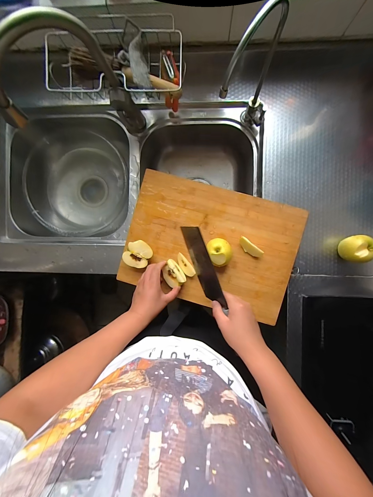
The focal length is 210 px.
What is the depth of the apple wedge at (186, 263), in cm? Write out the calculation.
Edge pixels: (178, 253), (193, 276)
Physical size: about 6.9 cm
Size in the image = sqrt((193 - 178)^2 + (276 - 253)^2) = 27 px
Depth = focal length * physical size / size in the image = 210 * 6.9 / 27 = 53.7 cm
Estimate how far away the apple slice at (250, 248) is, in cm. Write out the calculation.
Edge pixels: (239, 239), (261, 257)
Physical size: about 6.8 cm
Size in the image = sqrt((261 - 239)^2 + (257 - 239)^2) = 28 px
Depth = focal length * physical size / size in the image = 210 * 6.8 / 28 = 51.0 cm
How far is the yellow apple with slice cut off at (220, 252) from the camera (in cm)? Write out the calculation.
Edge pixels: (219, 238), (219, 267)
Physical size: about 6.9 cm
Size in the image = 267 - 238 = 29 px
Depth = focal length * physical size / size in the image = 210 * 6.9 / 29 = 50.0 cm
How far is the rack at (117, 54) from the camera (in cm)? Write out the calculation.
Edge pixels: (45, 64), (185, 64)
Physical size: about 28.4 cm
Size in the image = 185 - 45 = 140 px
Depth = focal length * physical size / size in the image = 210 * 28.4 / 140 = 42.6 cm
